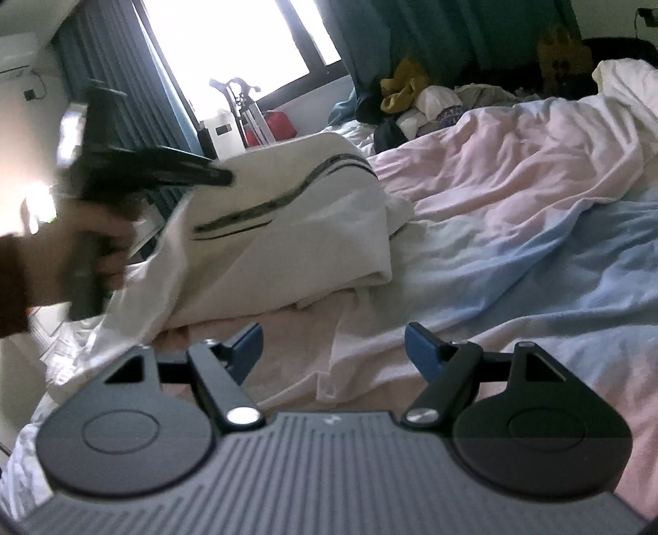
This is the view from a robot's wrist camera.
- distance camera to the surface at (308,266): 300 millimeters
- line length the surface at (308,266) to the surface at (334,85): 1475 millimeters
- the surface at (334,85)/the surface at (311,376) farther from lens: the surface at (334,85)
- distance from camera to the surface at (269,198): 316 millimeters
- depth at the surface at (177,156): 223 millimeters
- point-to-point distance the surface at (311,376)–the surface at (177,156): 205 millimeters
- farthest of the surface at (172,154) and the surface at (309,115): the surface at (309,115)
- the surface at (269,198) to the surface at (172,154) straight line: 119 millimeters
